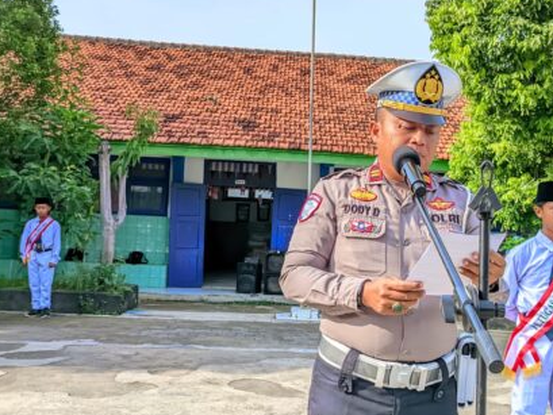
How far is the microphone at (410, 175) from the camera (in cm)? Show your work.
Opposite edges: (404, 145), (419, 200)
Real size parallel to the image plane ≈ 16.3 cm
Size in pixels = √((419 − 404)² + (200 − 145)²) = 57 px
Focal length ≈ 670 px
Depth = focal length × real size ÷ size in pixels = 670 × 16.3 ÷ 57 = 191.6 cm
